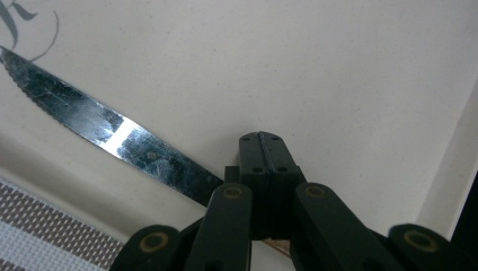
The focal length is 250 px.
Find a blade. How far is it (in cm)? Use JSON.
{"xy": [94, 121], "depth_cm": 9.9}
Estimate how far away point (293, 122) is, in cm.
12.2
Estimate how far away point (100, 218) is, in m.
0.10
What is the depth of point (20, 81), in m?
0.09
